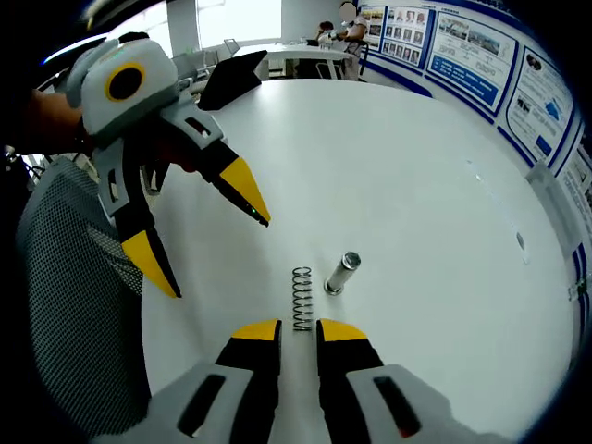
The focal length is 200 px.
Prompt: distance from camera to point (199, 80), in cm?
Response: Estimated at 186.3 centimetres.

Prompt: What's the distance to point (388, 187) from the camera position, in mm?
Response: Its depth is about 227 millimetres.

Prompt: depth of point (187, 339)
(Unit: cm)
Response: Close to 12.7 centimetres.

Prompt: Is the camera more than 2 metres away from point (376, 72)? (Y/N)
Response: Y.

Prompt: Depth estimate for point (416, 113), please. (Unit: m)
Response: Around 0.407 metres.

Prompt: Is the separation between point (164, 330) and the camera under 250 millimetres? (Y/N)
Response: Y.

